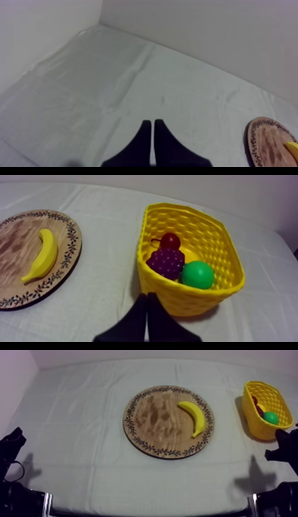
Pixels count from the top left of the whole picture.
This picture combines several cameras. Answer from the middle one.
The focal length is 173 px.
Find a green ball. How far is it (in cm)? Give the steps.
Location: (197, 274)
Edge pixels: (182, 270), (214, 278)
Apparent size = sqrt((214 - 182)**2 + (278 - 270)**2) = 33 px
Actual size ~ 6.2 cm
Depth = focal length * actual size / apparent size = 173 * 6.2 / 33 = 32.5 cm
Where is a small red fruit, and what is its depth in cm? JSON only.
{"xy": [170, 240], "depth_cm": 37.2}
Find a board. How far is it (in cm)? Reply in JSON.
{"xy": [17, 241], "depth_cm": 31.6}
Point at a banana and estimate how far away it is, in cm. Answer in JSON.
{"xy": [42, 255], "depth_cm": 26.8}
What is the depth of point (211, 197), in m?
0.60
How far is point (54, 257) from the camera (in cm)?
28.9
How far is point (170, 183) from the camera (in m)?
0.58
